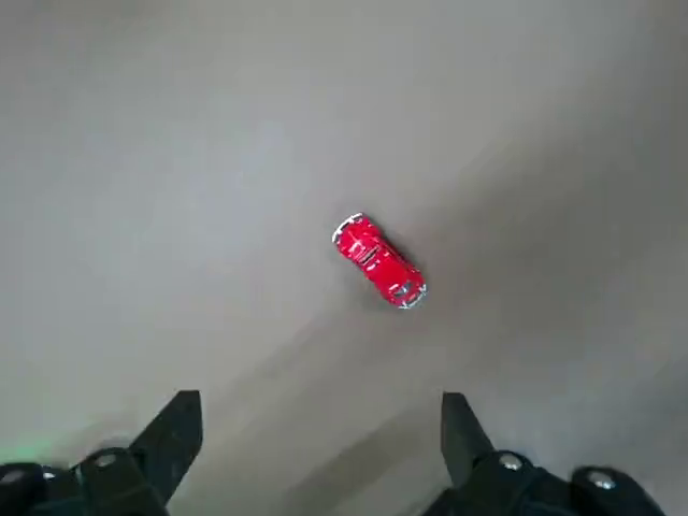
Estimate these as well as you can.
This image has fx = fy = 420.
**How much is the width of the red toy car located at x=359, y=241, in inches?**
Somewhere near 1.5 in.

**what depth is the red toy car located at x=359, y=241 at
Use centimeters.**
That's 43.0 cm.

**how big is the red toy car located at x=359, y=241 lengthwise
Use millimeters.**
around 116 mm

